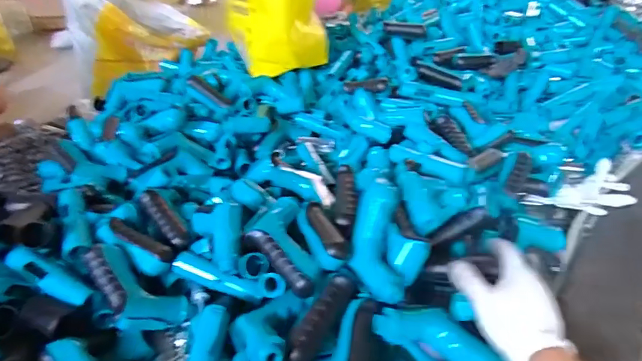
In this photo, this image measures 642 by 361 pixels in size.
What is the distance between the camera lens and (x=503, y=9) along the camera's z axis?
1.31 metres

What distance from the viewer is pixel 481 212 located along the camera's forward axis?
22.48 inches

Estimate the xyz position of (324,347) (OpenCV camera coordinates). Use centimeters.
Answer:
(0.4, 17.7, 47.0)

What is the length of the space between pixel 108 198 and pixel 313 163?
32.7 cm

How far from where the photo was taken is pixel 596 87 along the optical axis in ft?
3.22

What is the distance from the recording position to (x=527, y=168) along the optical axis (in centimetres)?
69.3

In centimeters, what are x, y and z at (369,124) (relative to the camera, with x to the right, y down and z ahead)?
(8.8, -10.3, 78.6)

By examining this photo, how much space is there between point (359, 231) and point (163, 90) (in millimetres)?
702

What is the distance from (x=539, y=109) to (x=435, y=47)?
11.43 inches

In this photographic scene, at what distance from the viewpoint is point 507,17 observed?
126.9 centimetres

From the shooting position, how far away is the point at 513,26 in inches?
47.93

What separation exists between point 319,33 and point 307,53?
0.341 feet

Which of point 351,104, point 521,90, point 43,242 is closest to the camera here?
point 43,242

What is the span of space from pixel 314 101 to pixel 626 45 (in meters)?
1.05

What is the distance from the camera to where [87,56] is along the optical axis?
1.63 metres

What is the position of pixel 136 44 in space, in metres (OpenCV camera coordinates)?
(-0.675, -0.500, 1.600)

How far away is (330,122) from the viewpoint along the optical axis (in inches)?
36.50

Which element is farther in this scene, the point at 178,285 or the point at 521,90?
the point at 521,90

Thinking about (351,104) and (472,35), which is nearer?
(351,104)

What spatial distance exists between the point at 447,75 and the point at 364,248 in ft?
1.92

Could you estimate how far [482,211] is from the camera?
0.57 meters

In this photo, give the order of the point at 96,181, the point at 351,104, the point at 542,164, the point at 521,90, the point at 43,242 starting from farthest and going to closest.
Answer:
the point at 521,90 → the point at 351,104 → the point at 542,164 → the point at 96,181 → the point at 43,242

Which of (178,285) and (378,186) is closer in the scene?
(378,186)
